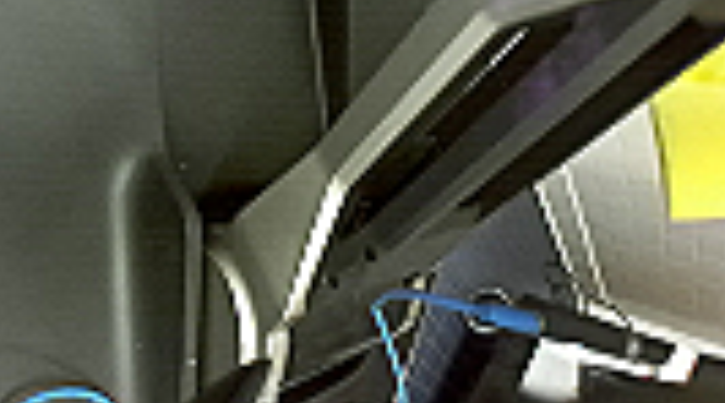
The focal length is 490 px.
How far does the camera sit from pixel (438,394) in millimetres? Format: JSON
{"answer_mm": 1399}
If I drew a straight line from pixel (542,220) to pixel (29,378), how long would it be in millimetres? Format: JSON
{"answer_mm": 1681}
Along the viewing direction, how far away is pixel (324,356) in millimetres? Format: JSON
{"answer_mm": 347}
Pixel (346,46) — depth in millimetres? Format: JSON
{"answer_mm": 477}
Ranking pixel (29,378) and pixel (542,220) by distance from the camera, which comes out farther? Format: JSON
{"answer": "pixel (542,220)"}
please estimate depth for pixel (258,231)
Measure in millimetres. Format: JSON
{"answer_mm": 295}
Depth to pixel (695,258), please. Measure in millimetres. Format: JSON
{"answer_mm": 1557}
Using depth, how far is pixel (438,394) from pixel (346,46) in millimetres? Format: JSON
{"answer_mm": 1179}
